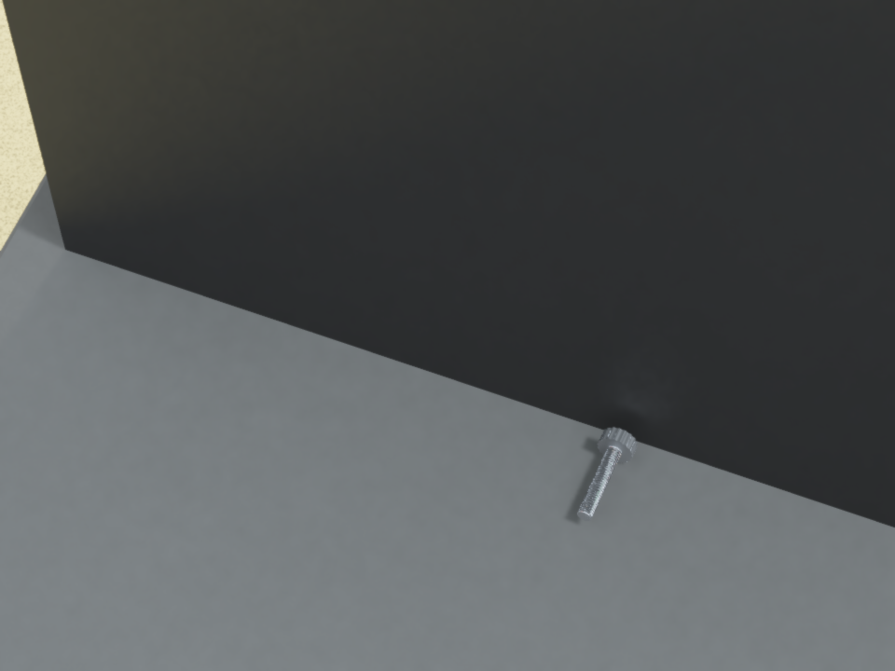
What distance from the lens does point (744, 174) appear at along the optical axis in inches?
10.17

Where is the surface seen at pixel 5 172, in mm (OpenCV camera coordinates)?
(-321, -118, 1201)

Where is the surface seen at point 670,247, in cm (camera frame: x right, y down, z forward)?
(3.7, -1.5, 27.7)

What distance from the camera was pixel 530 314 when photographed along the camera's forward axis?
12.04 inches

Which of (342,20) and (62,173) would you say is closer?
(342,20)

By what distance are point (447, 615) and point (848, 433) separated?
0.260ft

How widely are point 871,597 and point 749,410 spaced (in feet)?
0.135

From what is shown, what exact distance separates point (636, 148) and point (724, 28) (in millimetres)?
31

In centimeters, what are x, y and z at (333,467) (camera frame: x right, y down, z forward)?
(-2.2, 2.5, 31.8)

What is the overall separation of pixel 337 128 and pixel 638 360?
2.74 inches

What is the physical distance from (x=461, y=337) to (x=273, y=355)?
1.60 inches

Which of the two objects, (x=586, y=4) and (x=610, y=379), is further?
(x=610, y=379)

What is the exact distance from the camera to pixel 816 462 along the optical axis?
1.005 feet

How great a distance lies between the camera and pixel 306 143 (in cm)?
29.3

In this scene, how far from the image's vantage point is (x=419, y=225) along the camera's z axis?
29.9 cm

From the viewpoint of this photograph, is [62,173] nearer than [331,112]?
No

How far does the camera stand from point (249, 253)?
32.5cm

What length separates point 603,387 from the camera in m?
0.314

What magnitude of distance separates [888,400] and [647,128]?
0.068 m

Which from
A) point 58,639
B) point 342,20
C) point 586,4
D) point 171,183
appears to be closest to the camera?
point 586,4

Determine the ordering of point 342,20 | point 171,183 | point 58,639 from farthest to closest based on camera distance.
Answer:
point 171,183 > point 58,639 > point 342,20

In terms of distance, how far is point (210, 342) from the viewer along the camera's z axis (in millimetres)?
336

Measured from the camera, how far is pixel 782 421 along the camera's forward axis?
0.988 feet
